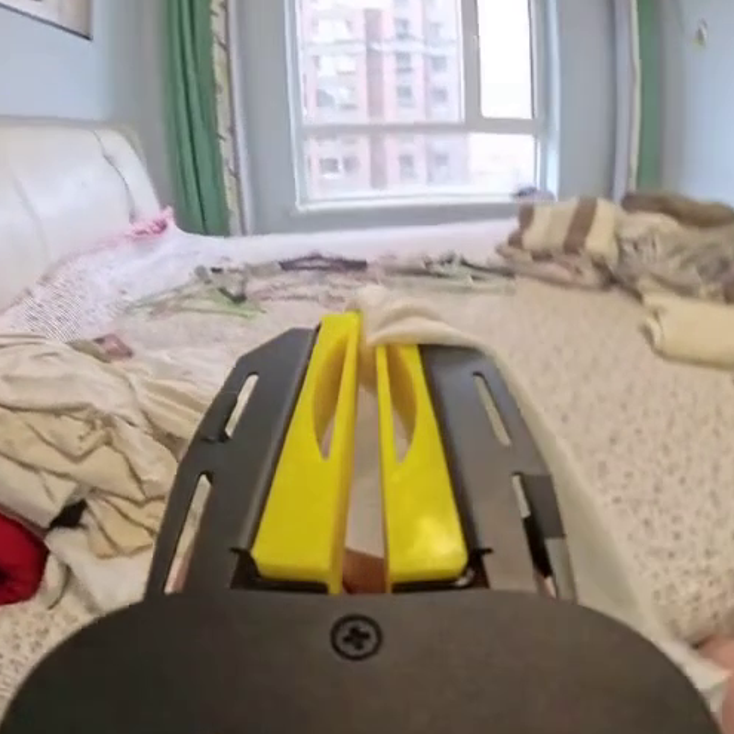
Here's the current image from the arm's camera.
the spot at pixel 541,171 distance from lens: 9.9 feet.
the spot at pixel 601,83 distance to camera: 8.2 feet.
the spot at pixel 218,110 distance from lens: 7.4 feet.
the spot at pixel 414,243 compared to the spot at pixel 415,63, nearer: The spot at pixel 414,243.
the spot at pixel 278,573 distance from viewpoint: 0.2 feet.
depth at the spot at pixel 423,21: 8.0 feet.
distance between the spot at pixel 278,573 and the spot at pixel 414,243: 6.1 feet.
